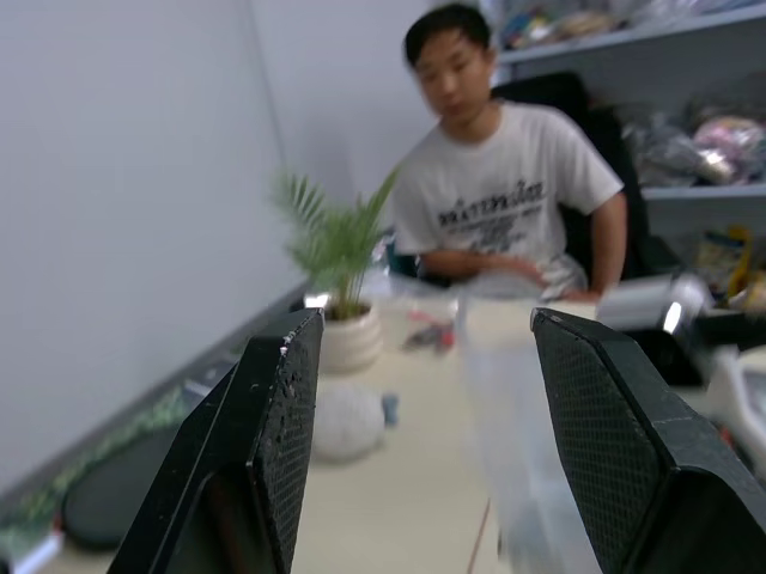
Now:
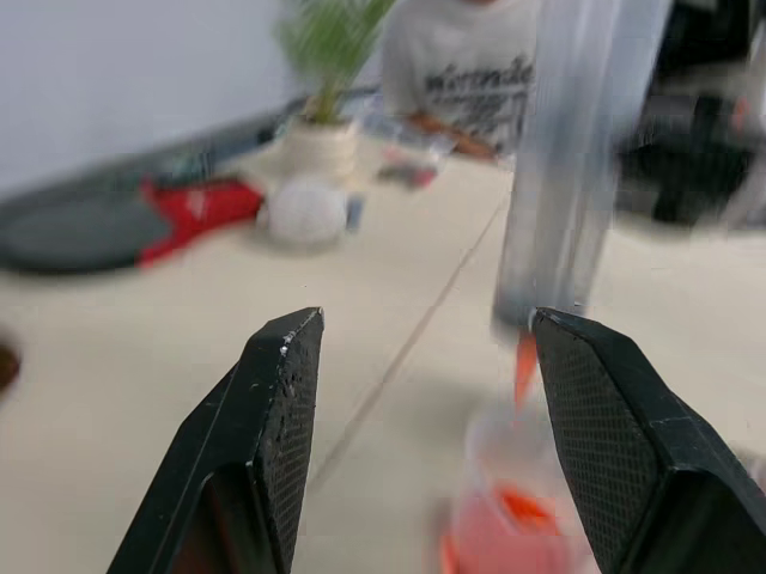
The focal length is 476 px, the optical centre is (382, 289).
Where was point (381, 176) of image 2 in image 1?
[408, 344]
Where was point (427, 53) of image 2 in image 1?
[437, 193]
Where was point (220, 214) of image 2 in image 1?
hidden
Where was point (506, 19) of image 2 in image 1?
[498, 151]
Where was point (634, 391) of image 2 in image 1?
on the gripper
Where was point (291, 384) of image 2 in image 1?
on the gripper
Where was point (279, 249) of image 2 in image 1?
[325, 459]
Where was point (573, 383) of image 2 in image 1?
on the gripper
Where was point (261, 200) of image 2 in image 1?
hidden
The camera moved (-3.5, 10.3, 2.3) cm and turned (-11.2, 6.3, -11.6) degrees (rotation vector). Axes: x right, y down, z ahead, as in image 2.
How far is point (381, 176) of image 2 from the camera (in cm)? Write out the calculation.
Same point in image 1: (408, 344)
Lens distortion: small
Without the rotation = (408, 344) rotated by (11.2, -6.3, 11.6) degrees = (354, 250)
Disparity in y = 250 - 176 = 74 px
Pixels from centre = 250 - 289 = -39 px
Depth = (focal length * move down - pixels from centre * move ahead) / disparity = (476 * 10.3 - (-39) * 2.3) / 74 = (4902.8 - (-89.7)) / 74 = 4992.5 / 74 = 67.5 cm
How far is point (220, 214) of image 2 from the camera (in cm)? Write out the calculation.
Same point in image 1: hidden, so can't triangulate
Estimated depth ~ 51.4 cm
